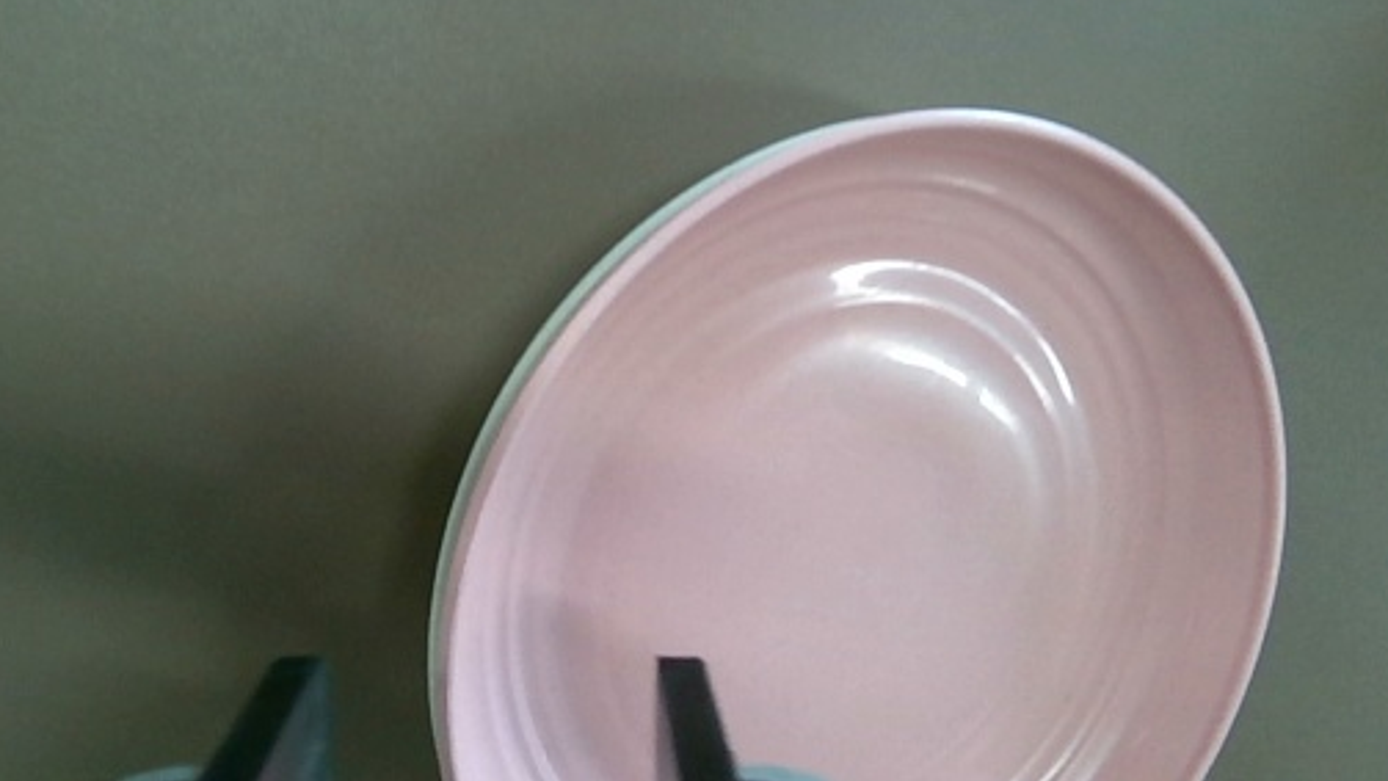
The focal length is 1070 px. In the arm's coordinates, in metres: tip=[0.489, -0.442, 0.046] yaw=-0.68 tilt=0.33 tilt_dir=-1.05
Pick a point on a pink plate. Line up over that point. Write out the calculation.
Pink plate: pixel (906, 492)
Where the gripper would land: (443, 617)
Error right in the image ≈ 0.106 m
Error up in the image ≈ 0.006 m
Image right, in the arm's axes = (cos(yaw), sin(yaw)) = (cos(-0.68), sin(-0.68)) = (0.778, -0.629)
Image up, in the arm's axes = (-sin(yaw), cos(yaw)) = (0.629, 0.778)
Move = error right × image right + error up × image up = 0.106 × (0.778, -0.629) + 0.006 × (0.629, 0.778) = (0.086, -0.062) m
New position = tip + move = (0.489, -0.442) + (0.086, -0.062) = (0.575, -0.504) m
Distance to move = √(0.086² + (-0.062)²) = 0.106 m
Lined up before the move (within 0.02 m)? 0.106 ≥ 0.02, so no
